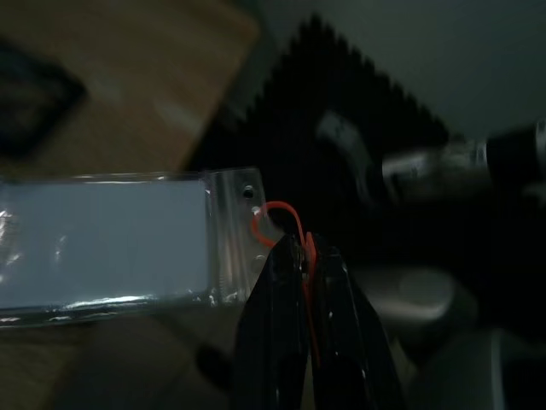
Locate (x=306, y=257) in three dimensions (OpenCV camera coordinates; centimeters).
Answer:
(1.0, 1.4, 9.8)

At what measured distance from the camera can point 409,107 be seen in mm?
872

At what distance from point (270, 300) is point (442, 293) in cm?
39.6

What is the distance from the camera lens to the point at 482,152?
359mm

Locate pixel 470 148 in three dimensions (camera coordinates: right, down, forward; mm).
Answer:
(217, -65, 372)

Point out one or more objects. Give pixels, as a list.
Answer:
- white card [103,243]

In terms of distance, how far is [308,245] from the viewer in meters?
0.101

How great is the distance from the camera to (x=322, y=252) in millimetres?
92

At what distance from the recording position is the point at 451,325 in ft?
1.326

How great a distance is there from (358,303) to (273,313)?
20mm

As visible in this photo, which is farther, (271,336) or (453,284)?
(453,284)

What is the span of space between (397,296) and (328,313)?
0.392 m

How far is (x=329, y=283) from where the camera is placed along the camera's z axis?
82mm

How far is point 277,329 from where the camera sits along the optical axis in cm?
7.1

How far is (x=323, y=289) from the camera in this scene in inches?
3.16

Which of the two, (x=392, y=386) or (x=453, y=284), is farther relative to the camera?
(x=453, y=284)
